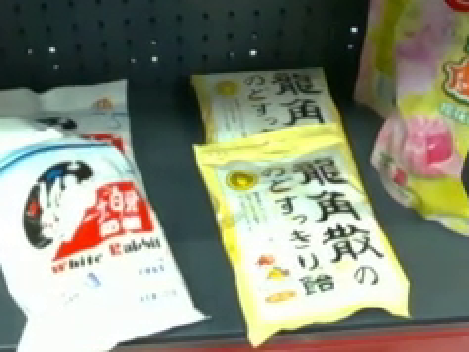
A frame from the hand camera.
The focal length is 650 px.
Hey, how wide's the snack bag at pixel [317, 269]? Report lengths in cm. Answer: About 11.6 centimeters
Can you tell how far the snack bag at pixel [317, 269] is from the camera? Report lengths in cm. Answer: About 46.4 centimeters
